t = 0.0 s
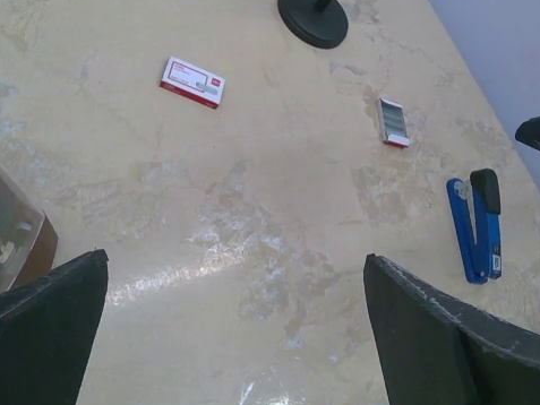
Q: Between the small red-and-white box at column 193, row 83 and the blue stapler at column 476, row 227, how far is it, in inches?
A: 16.1 inches
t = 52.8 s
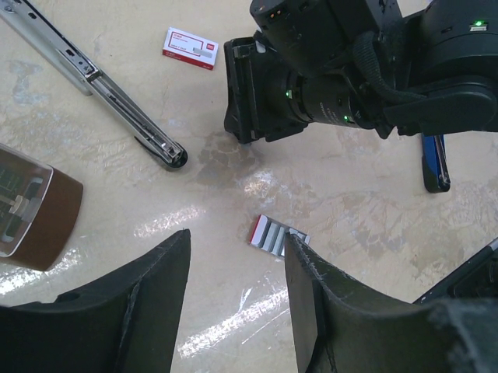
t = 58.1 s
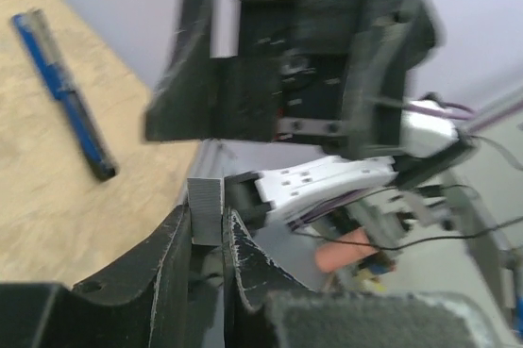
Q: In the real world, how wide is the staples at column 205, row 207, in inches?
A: 0.4 inches
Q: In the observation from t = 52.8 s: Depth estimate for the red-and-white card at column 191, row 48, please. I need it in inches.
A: 15.8 inches
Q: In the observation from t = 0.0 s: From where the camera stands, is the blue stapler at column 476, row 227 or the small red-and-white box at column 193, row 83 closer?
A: the small red-and-white box
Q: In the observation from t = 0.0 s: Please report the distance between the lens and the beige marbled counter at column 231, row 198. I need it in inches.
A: 18.4 inches
